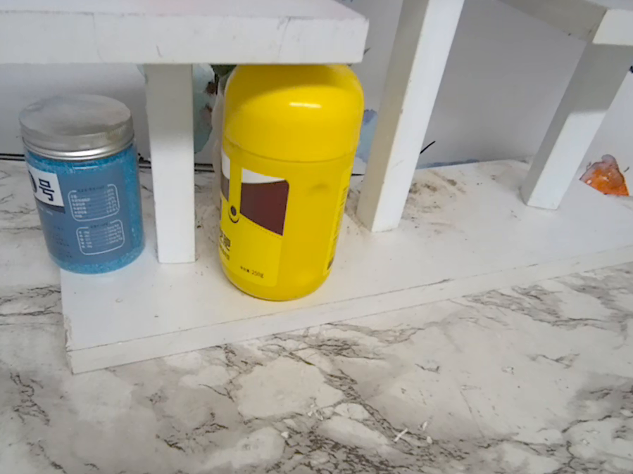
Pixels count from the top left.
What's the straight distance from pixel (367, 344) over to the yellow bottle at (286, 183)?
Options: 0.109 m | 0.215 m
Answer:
0.109 m
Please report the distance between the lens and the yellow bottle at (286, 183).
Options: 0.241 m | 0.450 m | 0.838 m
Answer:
0.241 m
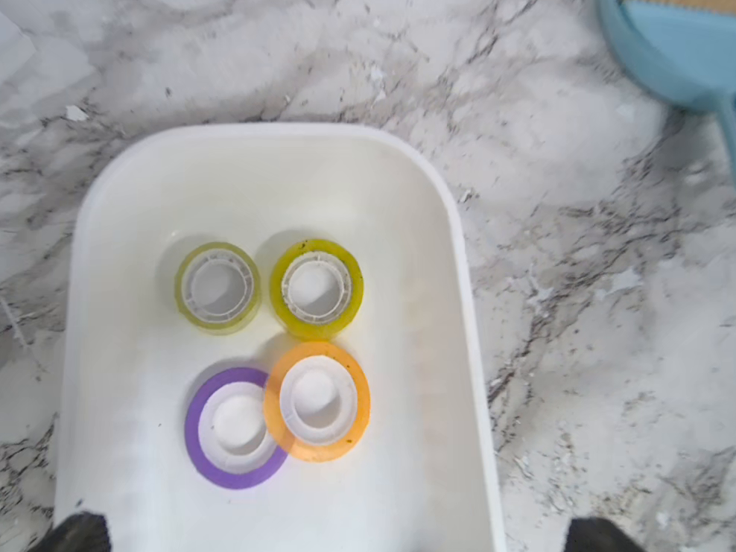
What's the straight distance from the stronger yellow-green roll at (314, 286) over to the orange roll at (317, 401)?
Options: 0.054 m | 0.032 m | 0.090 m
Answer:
0.054 m
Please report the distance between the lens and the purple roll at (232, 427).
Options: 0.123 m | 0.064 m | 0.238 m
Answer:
0.238 m
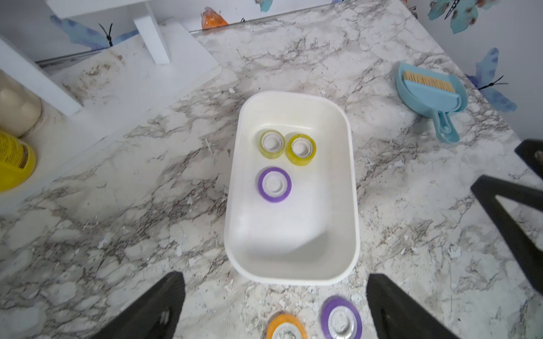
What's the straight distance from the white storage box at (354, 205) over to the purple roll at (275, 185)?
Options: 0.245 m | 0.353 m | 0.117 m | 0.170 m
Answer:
0.117 m
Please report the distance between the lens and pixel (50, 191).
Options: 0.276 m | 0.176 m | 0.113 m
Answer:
0.276 m
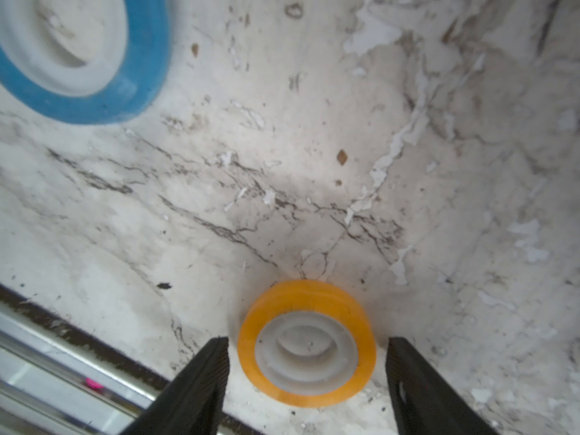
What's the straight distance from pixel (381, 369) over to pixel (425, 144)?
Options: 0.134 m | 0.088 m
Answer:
0.088 m
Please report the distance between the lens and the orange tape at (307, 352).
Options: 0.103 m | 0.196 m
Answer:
0.103 m
